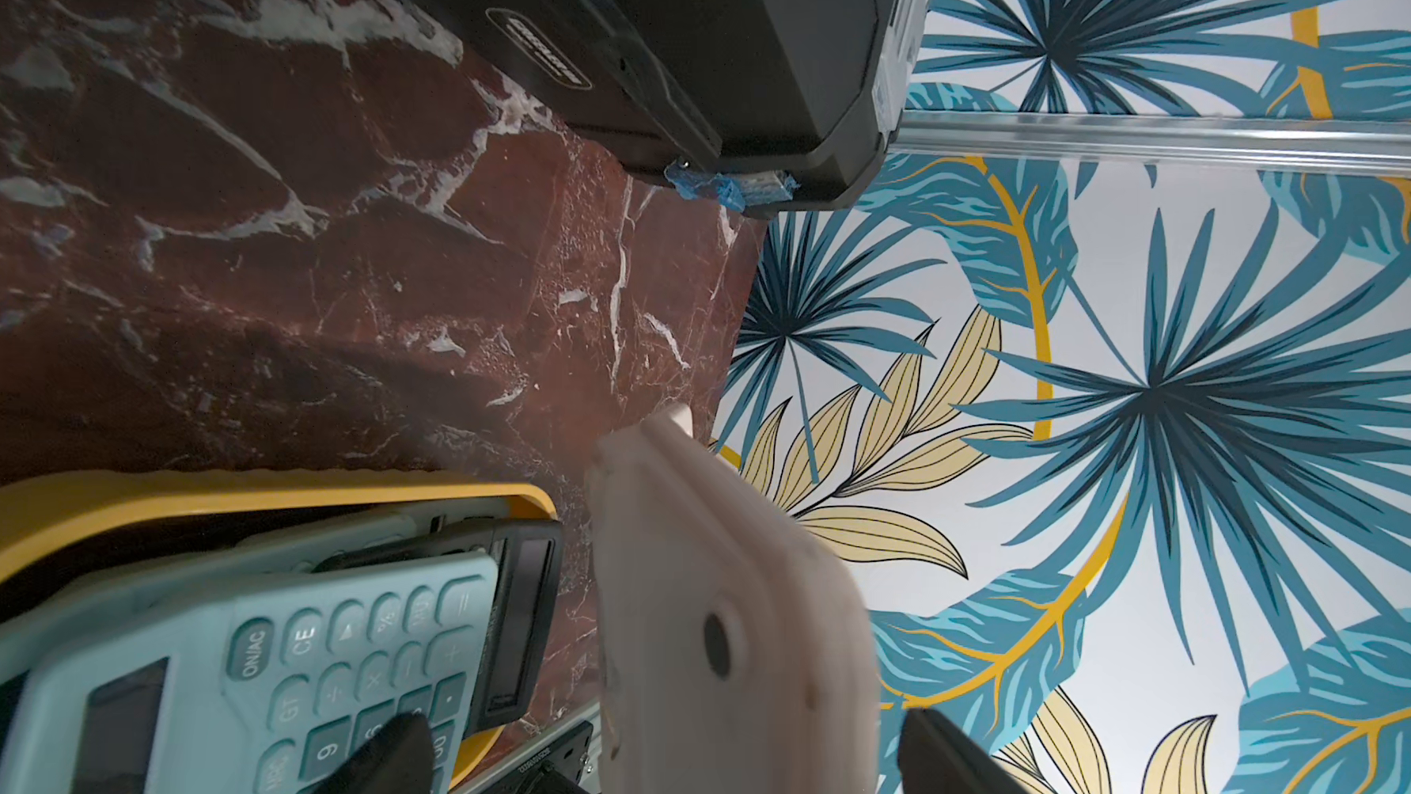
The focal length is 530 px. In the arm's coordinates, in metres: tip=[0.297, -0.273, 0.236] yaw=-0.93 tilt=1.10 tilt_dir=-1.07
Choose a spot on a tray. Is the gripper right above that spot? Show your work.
Tray: at (154, 492)
Spot straight below the gripper: (89, 420)
Offset right in the image ≈ -0.008 m (measured in the arm's xy plane; from this camera angle, the point appears right of the landing spot)
Offset up in the image ≈ 0.000 m
Image right, in the arm's axes = (cos(yaw), sin(yaw)) = (cos(-0.93), sin(-0.93)) = (0.598, -0.802)
Image up, in the arm's axes = (-sin(yaw), cos(yaw)) = (0.802, 0.598)
Move = offset right * image right + offset up * image up = -0.008 * (0.598, -0.802) + 0.000 * (0.802, 0.598) = (-0.005, 0.006) m
Target = tip + move = (0.297, -0.273) + (-0.005, 0.006) = (0.292, -0.267) m
Distance to move = sqrt((-0.005)^2 + 0.006^2) = 0.008 m
Lined up (within 0.02 m)? 0.008 < 0.02, so yes
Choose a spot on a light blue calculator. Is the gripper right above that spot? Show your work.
Light blue calculator: at (278, 697)
Spot straight below the gripper: (89, 420)
Offset right in the image ≈ -0.016 m (measured in the arm's xy plane; from this camera angle, the point appears right of the landing spot)
Offset up in the image ≈ -0.064 m
Image right, in the arm's axes = (cos(yaw), sin(yaw)) = (cos(-0.93), sin(-0.93)) = (0.598, -0.802)
Image up, in the arm's axes = (-sin(yaw), cos(yaw)) = (0.802, 0.598)
Move = offset right * image right + offset up * image up = -0.016 * (0.598, -0.802) + (-0.064) * (0.802, 0.598) = (-0.061, -0.025) m
Target = tip + move = (0.297, -0.273) + (-0.061, -0.025) = (0.236, -0.298) m
Distance to move = sqrt((-0.061)^2 + (-0.025)^2) = 0.066 m
Lined up (within 0.02 m)? 0.066 >= 0.02, so no
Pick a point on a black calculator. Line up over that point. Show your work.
Black calculator: at (525, 616)
Spot straight below the gripper: (89, 420)
Offset right in the image ≈ 0.097 m
Offset up in the image ≈ -0.162 m
Image right, in the arm's axes = (cos(yaw), sin(yaw)) = (cos(-0.93), sin(-0.93)) = (0.598, -0.802)
Image up, in the arm's axes = (-sin(yaw), cos(yaw)) = (0.802, 0.598)
Move = offset right * image right + offset up * image up = 0.097 * (0.598, -0.802) + (-0.162) * (0.802, 0.598) = (-0.072, -0.175) m
Target = tip + move = (0.297, -0.273) + (-0.072, -0.175) = (0.225, -0.448) m
Distance to move = sqrt((-0.072)^2 + (-0.175)^2) = 0.189 m
Lined up before moving (within 0.02 m)? 0.189 >= 0.02, so no
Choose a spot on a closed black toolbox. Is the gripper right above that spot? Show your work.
Closed black toolbox: at (686, 40)
Spot straight below the gripper: (89, 420)
Offset right in the image ≈ 0.175 m
Offset up in the image ≈ 0.098 m
Image right, in the arm's axes = (cos(yaw), sin(yaw)) = (cos(-0.93), sin(-0.93)) = (0.598, -0.802)
Image up, in the arm's axes = (-sin(yaw), cos(yaw)) = (0.802, 0.598)
Move = offset right * image right + offset up * image up = 0.175 * (0.598, -0.802) + 0.098 * (0.802, 0.598) = (0.183, -0.082) m
Target = tip + move = (0.297, -0.273) + (0.183, -0.082) = (0.480, -0.355) m
Distance to move = sqrt(0.183^2 + (-0.082)^2) = 0.201 m
Lined up (within 0.02 m)? 0.201 >= 0.02, so no
